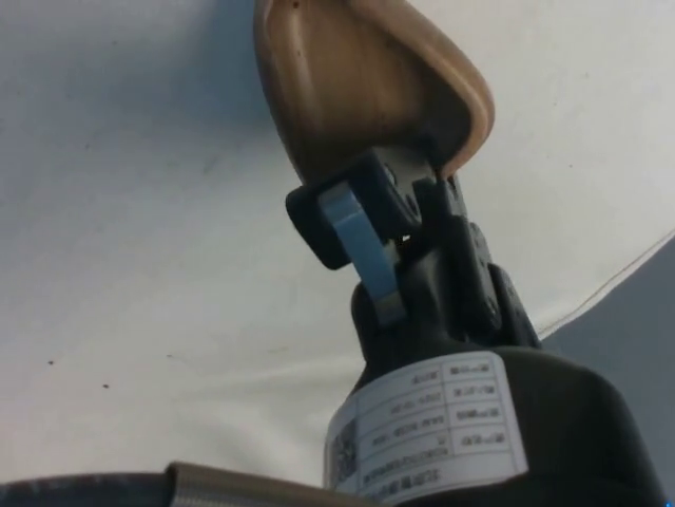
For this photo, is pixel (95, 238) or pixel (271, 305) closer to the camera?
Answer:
Pixel (95, 238).
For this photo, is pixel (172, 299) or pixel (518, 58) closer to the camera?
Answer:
Pixel (518, 58).
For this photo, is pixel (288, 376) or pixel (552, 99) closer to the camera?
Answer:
Pixel (552, 99).
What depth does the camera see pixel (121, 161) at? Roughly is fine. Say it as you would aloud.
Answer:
Two hundred seventy-six millimetres.
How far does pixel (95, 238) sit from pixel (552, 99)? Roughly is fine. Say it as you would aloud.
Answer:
Two hundred forty-five millimetres.
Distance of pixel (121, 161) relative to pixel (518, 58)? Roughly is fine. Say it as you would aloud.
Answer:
One hundred ninety-one millimetres.
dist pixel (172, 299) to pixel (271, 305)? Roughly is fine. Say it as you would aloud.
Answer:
Sixty-seven millimetres.
